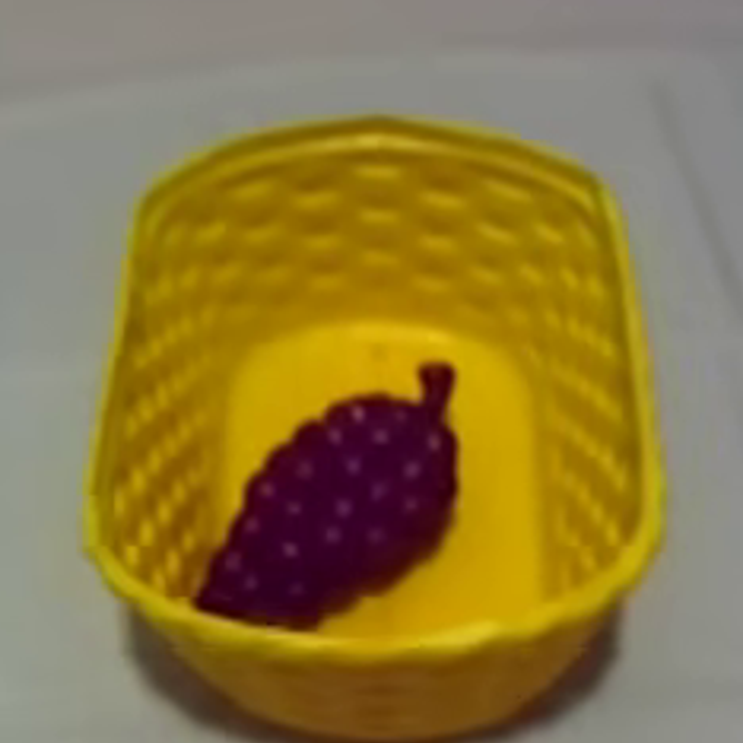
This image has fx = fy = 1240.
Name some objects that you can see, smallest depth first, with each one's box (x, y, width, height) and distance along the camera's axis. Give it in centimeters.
1. purple toy grapes: [194, 362, 263, 267]; 43.8 cm
2. yellow basket: [86, 117, 578, 626]; 50.0 cm

